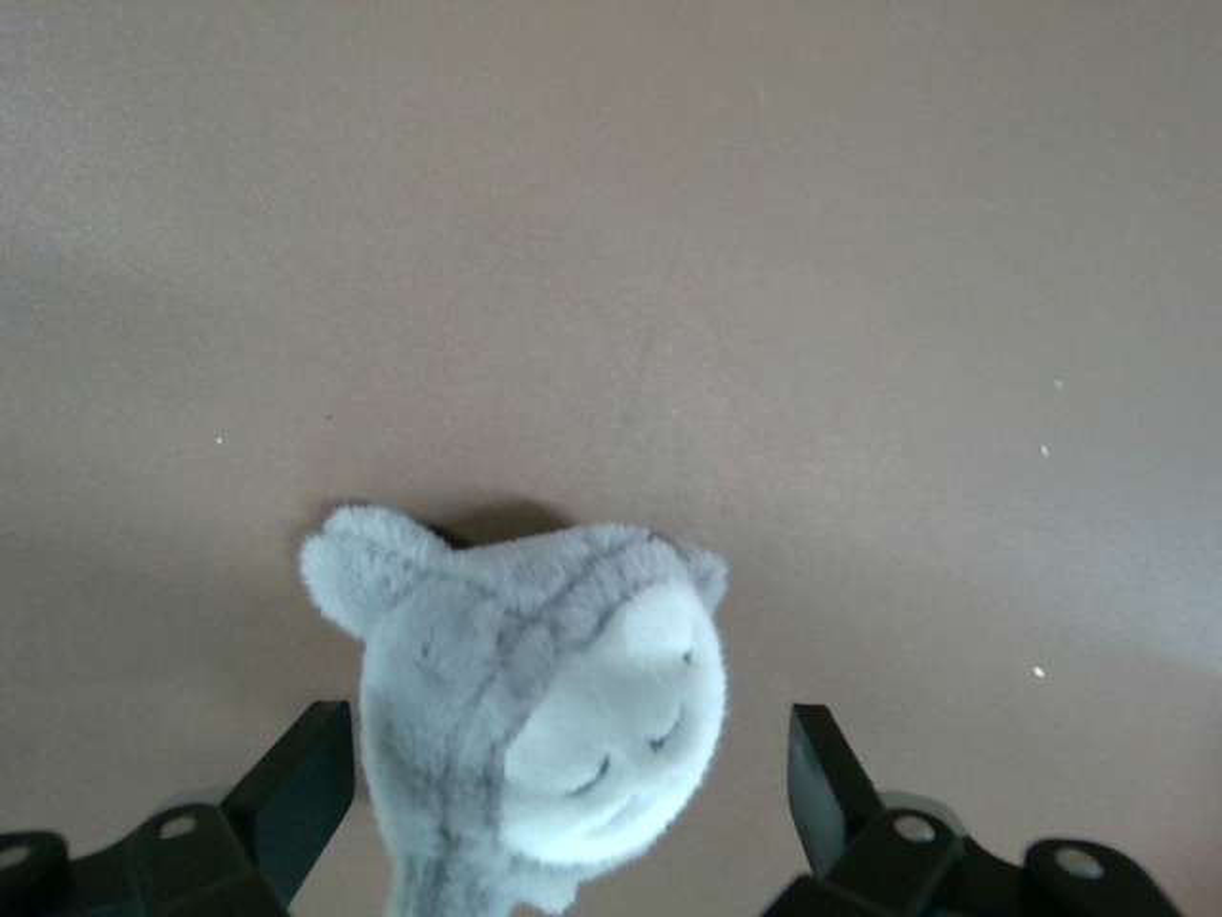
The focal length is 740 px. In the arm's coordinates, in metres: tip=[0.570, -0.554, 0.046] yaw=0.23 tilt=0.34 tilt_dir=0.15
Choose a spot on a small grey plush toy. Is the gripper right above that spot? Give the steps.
Small grey plush toy: at (545, 673)
Where the gripper would land: (570, 746)
Error right in the image ≈ -0.007 m
Error up in the image ≈ 0.020 m
Image right, in the arm's axes = (cos(yaw), sin(yaw)) = (cos(0.23), sin(0.23)) = (0.974, 0.228)
Image up, in the arm's axes = (-sin(yaw), cos(yaw)) = (-0.228, 0.974)
Move = error right × image right + error up × image up = -0.007 × (0.974, 0.228) + 0.020 × (-0.228, 0.974) = (-0.011, 0.018) m
New position = tip + move = (0.570, -0.554) + (-0.011, 0.018) = (0.559, -0.536) m
Length of the move = √((-0.011)² + 0.018²) = 0.021 m
Lined up (within 0.02 m)? 0.021 ≥ 0.02, so no
